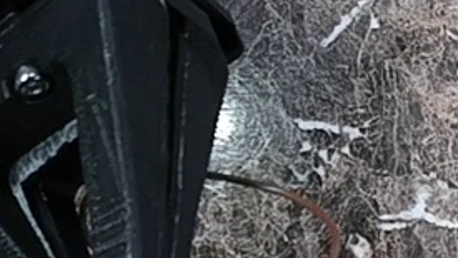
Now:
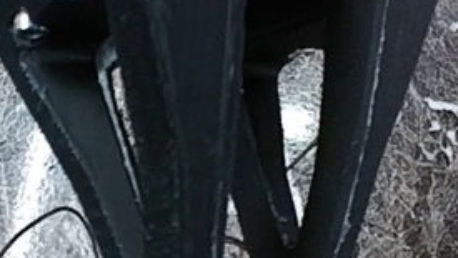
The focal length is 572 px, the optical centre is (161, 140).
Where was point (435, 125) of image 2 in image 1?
[306, 146]
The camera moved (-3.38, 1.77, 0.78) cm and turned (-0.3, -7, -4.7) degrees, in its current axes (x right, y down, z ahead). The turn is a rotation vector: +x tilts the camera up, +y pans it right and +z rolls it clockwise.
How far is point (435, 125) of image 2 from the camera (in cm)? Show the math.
Same point in image 1: (306, 146)
Lens distortion: too large to triangulate
Depth ≈ 28.9 cm
